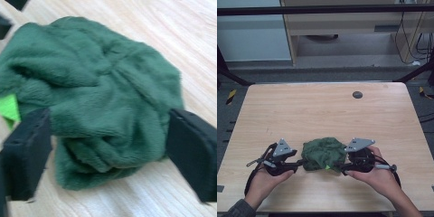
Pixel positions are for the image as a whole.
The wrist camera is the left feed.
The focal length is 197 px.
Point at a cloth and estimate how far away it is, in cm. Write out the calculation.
Location: (95, 95)
Edge pixels: (33, 23), (147, 162)
Apparent size = √((147 - 33)² + (162 - 23)²) = 180 px
Physical size ≈ 12.6 cm
Distance from the camera = focal length · physical size / apparent size = 197 · 12.6 / 180 = 13.8 cm
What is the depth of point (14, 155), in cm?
6.7
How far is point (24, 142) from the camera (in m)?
0.069
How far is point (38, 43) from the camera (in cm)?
12.9
